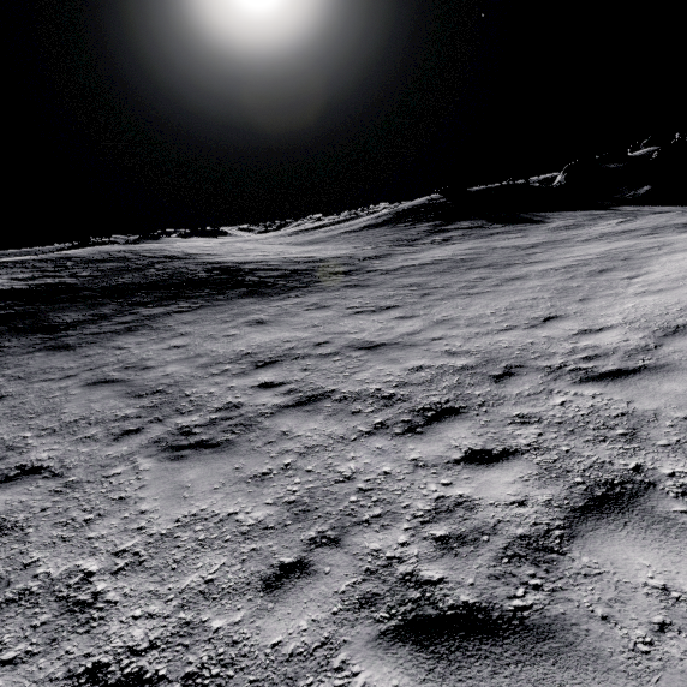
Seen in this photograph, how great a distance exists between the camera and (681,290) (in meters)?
7.35

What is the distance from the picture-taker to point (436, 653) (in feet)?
7.69

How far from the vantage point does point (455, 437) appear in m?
4.54

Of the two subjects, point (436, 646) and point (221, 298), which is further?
point (221, 298)

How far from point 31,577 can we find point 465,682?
389 centimetres

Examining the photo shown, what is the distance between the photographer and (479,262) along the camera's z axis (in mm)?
14596

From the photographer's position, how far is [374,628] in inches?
102

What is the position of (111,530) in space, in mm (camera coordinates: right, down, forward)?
(-2422, 1952, 4023)

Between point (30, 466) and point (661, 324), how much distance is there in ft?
32.3

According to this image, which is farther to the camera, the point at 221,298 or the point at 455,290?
the point at 221,298

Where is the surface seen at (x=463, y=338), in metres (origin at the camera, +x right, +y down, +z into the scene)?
(2.37, -0.10, 7.55)

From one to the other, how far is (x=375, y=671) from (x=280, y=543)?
139 centimetres

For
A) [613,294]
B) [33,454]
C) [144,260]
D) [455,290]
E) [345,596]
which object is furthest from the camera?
[144,260]

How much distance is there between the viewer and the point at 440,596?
270cm

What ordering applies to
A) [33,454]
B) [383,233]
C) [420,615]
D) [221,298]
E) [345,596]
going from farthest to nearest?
[383,233], [221,298], [33,454], [345,596], [420,615]

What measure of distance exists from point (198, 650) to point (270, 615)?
0.52m

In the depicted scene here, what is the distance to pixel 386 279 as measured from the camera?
1405 centimetres

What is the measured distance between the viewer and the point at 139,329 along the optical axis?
11853 mm

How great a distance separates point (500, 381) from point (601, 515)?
108 inches

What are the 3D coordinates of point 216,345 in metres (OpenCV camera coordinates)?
(-3.12, 0.05, 9.56)

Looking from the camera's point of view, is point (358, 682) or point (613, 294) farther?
point (613, 294)

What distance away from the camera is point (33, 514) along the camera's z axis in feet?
14.8

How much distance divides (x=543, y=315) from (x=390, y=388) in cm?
411
